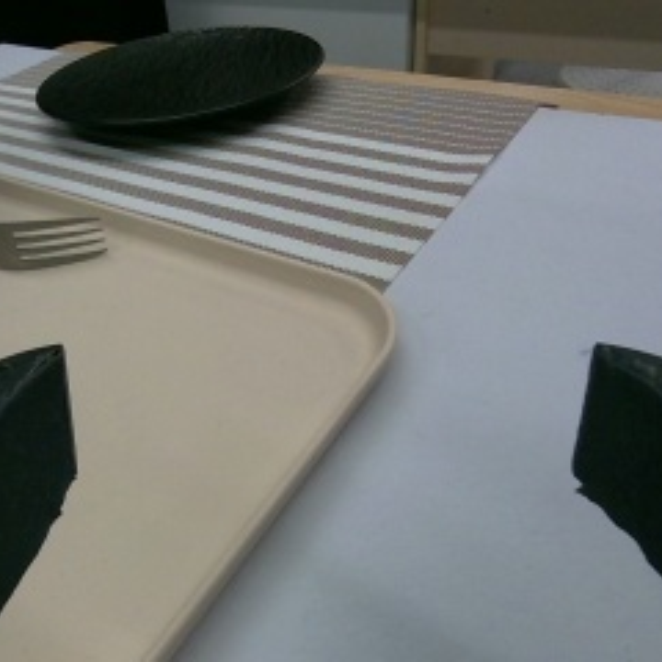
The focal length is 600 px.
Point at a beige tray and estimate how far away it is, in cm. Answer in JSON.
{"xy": [227, 340], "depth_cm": 22.8}
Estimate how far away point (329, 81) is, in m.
0.446
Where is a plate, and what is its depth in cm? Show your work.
Pixel: (169, 78)
Opposite edges: (40, 105), (321, 49)
Size in pixels = √((321 − 40)² + (105 − 49)²) = 287 px
Real size ≈ 20.2 cm
Depth = focal length × real size / size in pixels = 600 × 20.2 / 287 = 42.2 cm
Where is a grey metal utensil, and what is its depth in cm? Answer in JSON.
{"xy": [17, 244], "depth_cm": 29.3}
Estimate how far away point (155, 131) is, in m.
0.403
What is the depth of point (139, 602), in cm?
15.5
